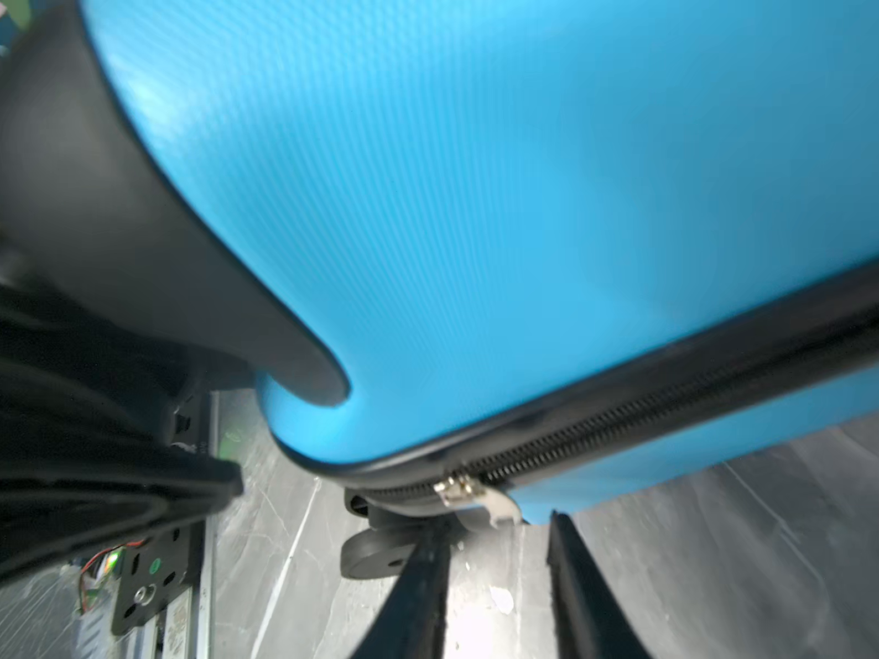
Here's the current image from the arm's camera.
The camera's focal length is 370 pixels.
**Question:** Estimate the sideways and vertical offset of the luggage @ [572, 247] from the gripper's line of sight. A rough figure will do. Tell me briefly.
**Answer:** Roughly 1 centimeter to the right and 7 centimeters up.

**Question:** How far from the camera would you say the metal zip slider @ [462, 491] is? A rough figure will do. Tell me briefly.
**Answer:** It's about 10 centimeters away.

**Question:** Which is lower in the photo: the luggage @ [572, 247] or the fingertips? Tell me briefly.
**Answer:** In the photo, the fingertips appear lower than the luggage @ [572, 247].

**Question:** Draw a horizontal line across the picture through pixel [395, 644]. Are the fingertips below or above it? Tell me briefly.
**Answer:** In the picture, the fingertips are above pixel [395, 644].

